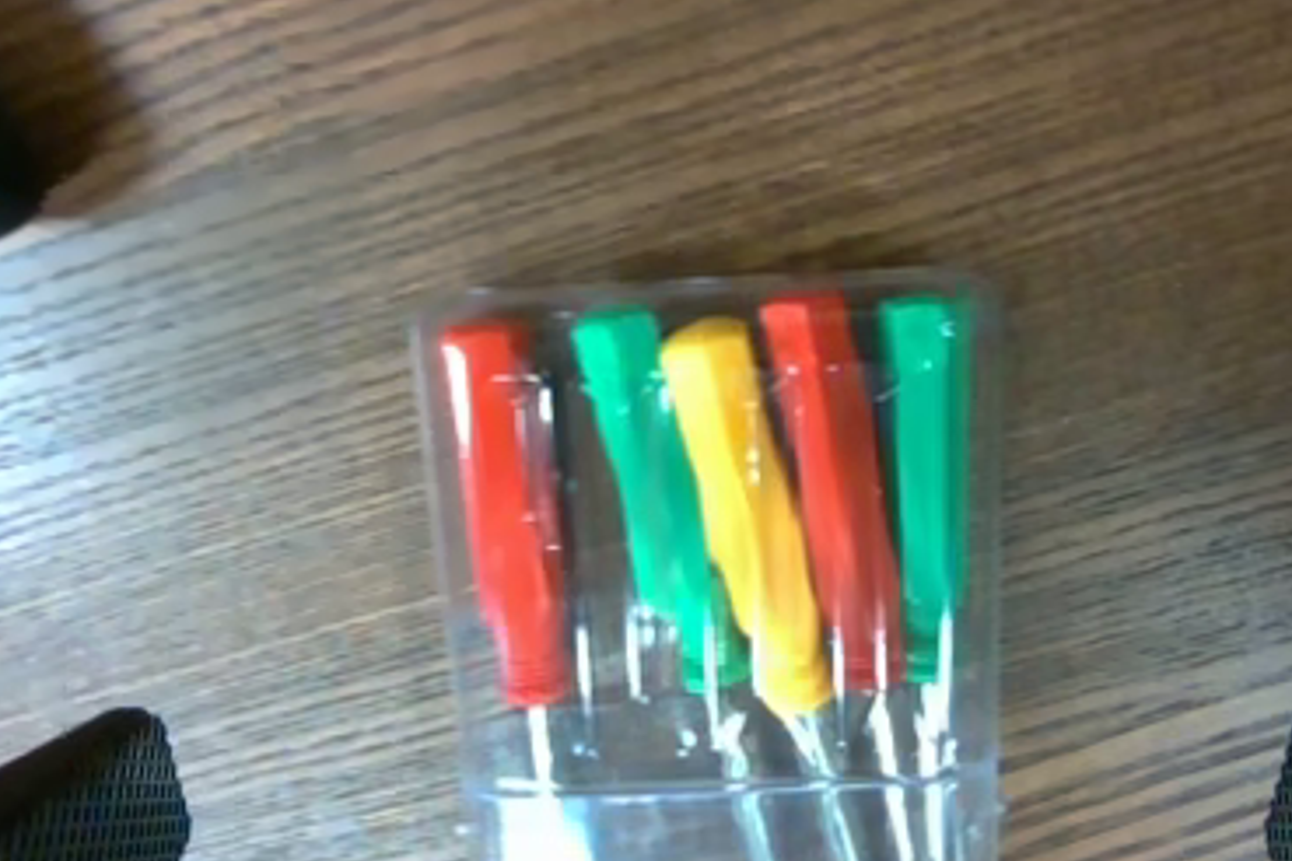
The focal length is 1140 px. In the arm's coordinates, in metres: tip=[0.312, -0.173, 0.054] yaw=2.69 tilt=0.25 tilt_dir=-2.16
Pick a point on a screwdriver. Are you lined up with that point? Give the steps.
Screwdriver: at (758, 547)
Where the gripper would land: (713, 531)
Gap right in the image ≈ 0.006 m
Gap up in the image ≈ -0.001 m
Image right, in the arm's axes = (cos(yaw), sin(yaw)) = (cos(2.69), sin(2.69)) = (-0.900, 0.436)
Image up, in the arm's axes = (-sin(yaw), cos(yaw)) = (-0.436, -0.900)
Move = gap right × image right + gap up × image up = 0.006 × (-0.900, 0.436) + (-0.001) × (-0.436, -0.900) = (-0.005, 0.004) m
New position = tip + move = (0.312, -0.173) + (-0.005, 0.004) = (0.307, -0.169) m
Distance to move = √((-0.005)² + 0.004²) = 0.006 m
Lined up (within 0.02 m)? 0.006 < 0.02, so yes
